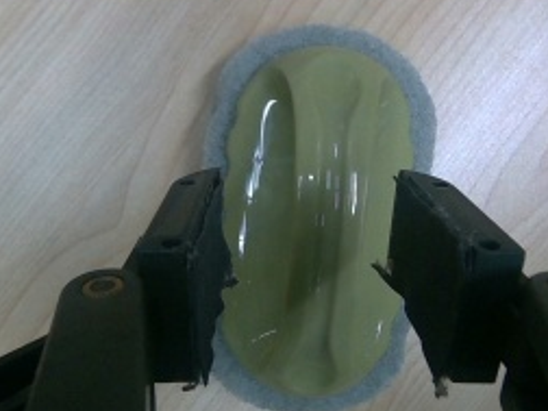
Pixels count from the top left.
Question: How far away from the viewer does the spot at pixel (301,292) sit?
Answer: Approximately 148 mm

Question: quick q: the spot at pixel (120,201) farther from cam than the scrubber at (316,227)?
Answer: Yes

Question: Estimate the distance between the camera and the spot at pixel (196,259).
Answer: Approximately 80 mm

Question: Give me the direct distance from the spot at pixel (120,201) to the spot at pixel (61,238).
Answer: Approximately 28 mm

